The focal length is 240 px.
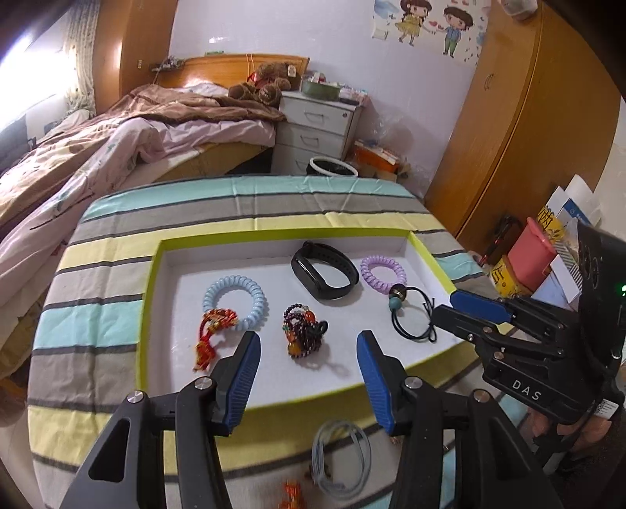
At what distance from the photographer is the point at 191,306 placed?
0.604 ft

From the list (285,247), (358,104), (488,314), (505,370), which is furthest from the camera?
(358,104)

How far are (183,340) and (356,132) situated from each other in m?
1.60

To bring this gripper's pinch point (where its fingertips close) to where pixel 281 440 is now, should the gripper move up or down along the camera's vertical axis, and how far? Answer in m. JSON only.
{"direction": "down", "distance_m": 0.076}

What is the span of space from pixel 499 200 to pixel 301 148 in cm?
100.1

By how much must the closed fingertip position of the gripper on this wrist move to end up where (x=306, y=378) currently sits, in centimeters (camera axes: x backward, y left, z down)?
(-3.3, 0.3, 4.1)

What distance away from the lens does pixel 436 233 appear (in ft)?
1.15

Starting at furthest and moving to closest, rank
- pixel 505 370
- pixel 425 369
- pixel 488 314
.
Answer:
pixel 425 369 > pixel 488 314 > pixel 505 370

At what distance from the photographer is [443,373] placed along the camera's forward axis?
18.6 cm

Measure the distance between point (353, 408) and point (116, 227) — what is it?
0.33 m

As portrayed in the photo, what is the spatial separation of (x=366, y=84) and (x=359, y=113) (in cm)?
33.5

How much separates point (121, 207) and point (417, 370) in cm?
41.0

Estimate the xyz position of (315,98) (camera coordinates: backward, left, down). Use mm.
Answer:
(-978, -25, -881)

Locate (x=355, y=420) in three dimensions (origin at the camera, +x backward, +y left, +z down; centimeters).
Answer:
(-14.9, -3.3, 10.6)

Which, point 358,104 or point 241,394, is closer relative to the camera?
point 241,394

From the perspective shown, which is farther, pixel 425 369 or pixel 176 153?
pixel 176 153

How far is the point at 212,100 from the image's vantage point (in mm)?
957

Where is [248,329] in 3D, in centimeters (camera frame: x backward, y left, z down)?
(-18.2, 4.9, 4.3)

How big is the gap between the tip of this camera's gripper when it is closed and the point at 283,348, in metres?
0.06

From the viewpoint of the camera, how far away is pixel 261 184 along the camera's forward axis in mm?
340

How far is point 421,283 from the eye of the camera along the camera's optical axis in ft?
0.86

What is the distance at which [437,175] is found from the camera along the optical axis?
135.4 cm

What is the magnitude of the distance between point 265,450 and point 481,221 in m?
1.04

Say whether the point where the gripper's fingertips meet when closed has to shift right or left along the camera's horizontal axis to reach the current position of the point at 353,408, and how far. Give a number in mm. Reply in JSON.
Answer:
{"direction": "right", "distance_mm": 32}

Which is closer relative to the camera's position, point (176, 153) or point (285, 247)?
point (285, 247)

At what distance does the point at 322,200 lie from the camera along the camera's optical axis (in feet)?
1.12

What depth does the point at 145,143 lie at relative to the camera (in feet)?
1.70
